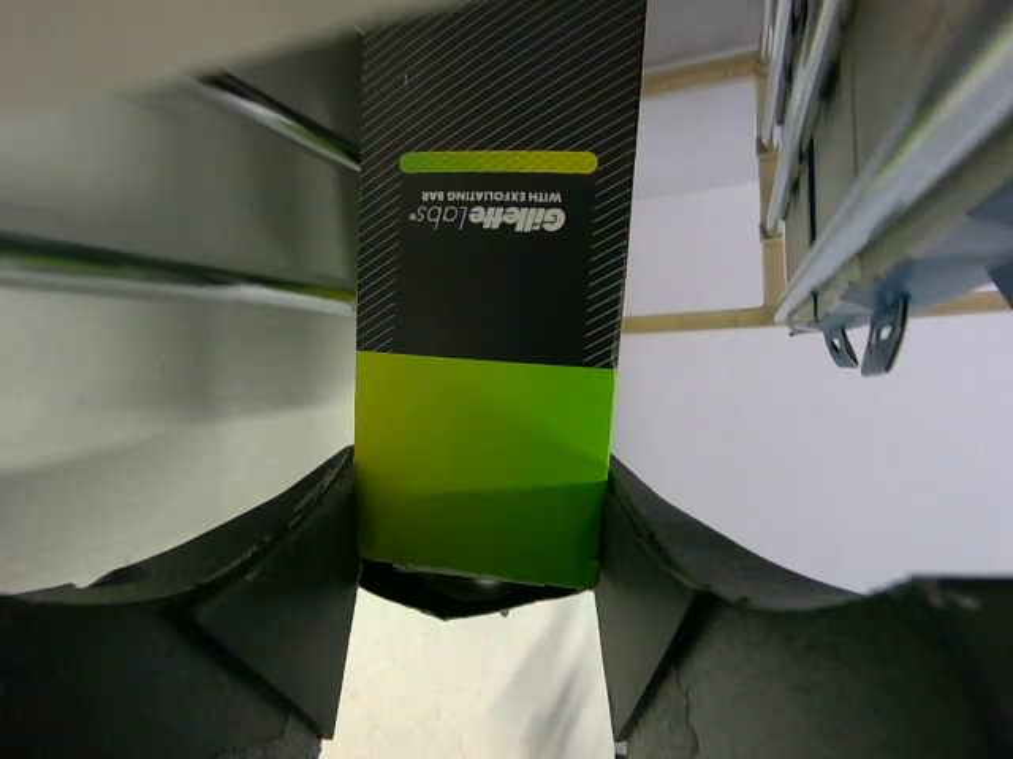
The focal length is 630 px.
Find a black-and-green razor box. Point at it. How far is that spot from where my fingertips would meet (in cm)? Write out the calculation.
Where the fingertips would meet: at (482, 458), depth ≈ 14.9 cm
Black-and-green razor box: at (500, 106), depth ≈ 11.5 cm
Forward = object depth - fingertip depth = 11.5 - 14.9 = -3.4 cm
Right of the fingertips ≈ 0.5 cm
Down from the fingertips ≈ -6.9 cm
Total distance = √(forward² + right² + down²) = √((-3.4)² + 0.5² + (-6.9)²) = 7.7 cm
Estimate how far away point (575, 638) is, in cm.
61.6
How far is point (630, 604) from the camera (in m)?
0.100
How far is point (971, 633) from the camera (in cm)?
3.3
